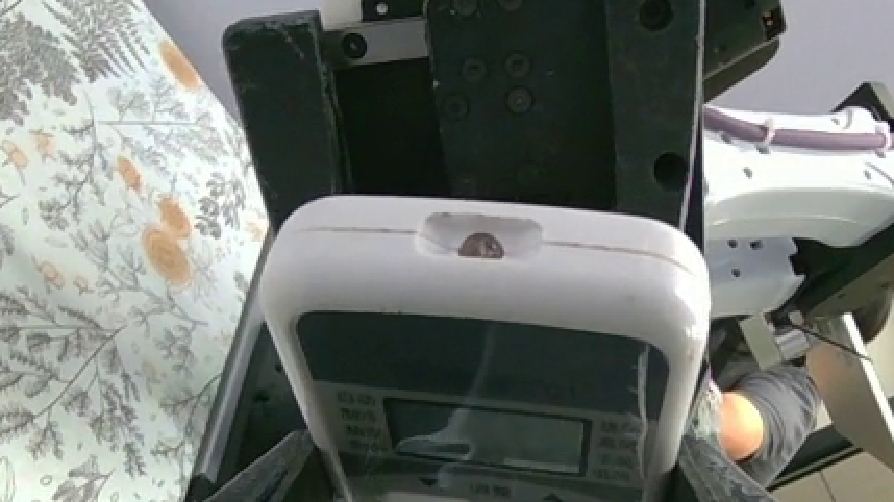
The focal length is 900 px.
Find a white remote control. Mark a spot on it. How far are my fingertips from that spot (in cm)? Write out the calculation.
Where the fingertips would meet: at (505, 458), depth ≈ 14.9 cm
White remote control: at (486, 325), depth ≈ 10.1 cm
Ahead = object depth − fingertip depth = 10.1 − 14.9 = -4.8 cm
Right of the fingertips ≈ -0.1 cm
Down from the fingertips ≈ -2.1 cm
Straight-line distance = √(ahead² + right² + down²) = √((-4.8)² + (-0.1)² + (-2.1)²) = 5.2 cm
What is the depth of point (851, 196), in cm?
44.1
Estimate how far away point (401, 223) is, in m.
0.101
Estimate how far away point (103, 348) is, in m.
0.437
